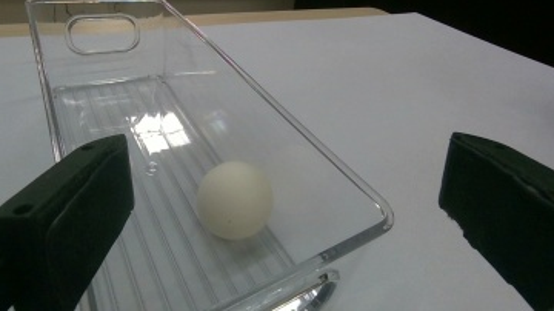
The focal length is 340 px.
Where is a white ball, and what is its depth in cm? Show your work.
Location: (234, 193)
Endpoints: (234, 162), (234, 239)
Apparent span = 239 - 162 = 77 px
Physical span: about 3.9 cm
Depth = focal length * physical span / apparent span = 340 * 3.9 / 77 = 17.2 cm
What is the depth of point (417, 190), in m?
0.245
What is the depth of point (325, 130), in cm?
29.1
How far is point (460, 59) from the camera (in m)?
0.486
